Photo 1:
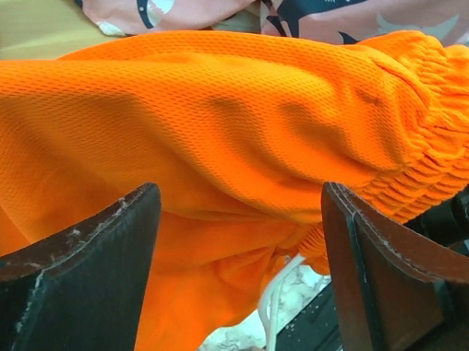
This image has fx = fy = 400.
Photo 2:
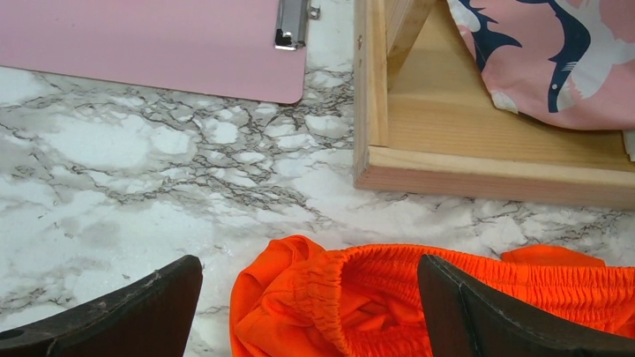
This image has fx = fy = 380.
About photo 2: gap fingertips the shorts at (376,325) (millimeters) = 145
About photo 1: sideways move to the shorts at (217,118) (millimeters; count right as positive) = -7
